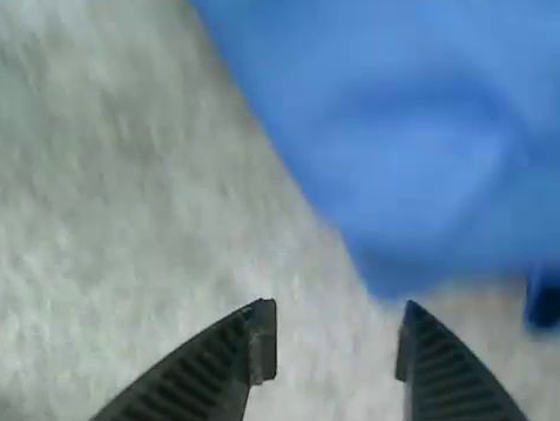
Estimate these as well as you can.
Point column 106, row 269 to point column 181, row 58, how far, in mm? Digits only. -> 85
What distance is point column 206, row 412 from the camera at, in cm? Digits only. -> 9.4
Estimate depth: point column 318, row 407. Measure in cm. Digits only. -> 22.5
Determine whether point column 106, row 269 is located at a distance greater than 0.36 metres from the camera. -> nope
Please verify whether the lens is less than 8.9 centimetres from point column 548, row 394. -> nope
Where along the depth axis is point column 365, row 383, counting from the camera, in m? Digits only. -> 0.219
